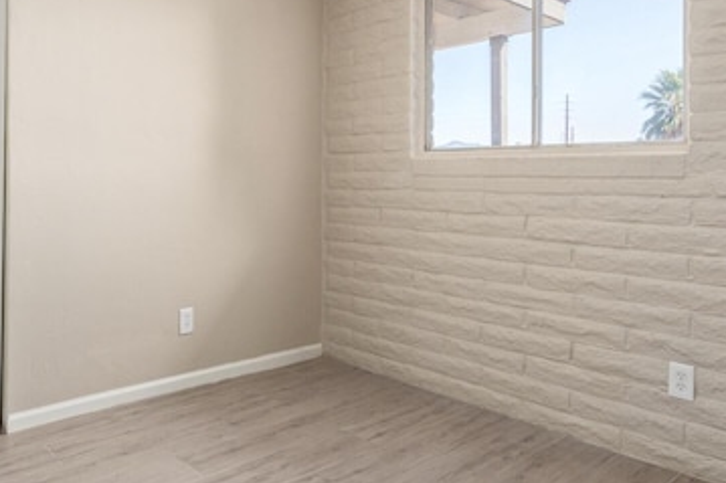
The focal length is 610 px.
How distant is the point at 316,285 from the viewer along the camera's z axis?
12.4 feet

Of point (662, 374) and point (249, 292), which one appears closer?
point (662, 374)

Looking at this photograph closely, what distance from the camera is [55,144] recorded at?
2.46 meters

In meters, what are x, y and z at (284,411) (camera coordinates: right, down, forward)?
(-0.38, 0.78, 2.91)

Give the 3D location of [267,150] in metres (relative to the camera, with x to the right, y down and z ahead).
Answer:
(-0.55, -0.52, 3.41)

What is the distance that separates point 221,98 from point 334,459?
1.84 meters

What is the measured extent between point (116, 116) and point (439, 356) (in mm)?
1989

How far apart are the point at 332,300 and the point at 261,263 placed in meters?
0.54

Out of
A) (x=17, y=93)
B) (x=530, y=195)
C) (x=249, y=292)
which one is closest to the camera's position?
(x=17, y=93)

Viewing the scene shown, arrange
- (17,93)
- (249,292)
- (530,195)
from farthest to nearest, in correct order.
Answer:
(249,292)
(530,195)
(17,93)

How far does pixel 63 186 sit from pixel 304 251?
154 cm

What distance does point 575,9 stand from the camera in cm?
277

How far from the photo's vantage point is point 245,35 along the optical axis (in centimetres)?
320

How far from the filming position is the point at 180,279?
3.03m

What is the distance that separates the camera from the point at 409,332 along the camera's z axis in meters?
3.36

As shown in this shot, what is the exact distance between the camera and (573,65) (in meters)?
2.78

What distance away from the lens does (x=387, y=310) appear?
3465mm

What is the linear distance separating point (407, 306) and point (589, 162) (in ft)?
3.91

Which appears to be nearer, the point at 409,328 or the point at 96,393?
the point at 96,393

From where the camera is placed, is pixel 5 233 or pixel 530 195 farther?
pixel 530 195

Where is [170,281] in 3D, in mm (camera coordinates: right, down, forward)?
(-970, 203, 2986)

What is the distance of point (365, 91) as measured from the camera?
136 inches

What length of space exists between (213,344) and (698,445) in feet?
6.97
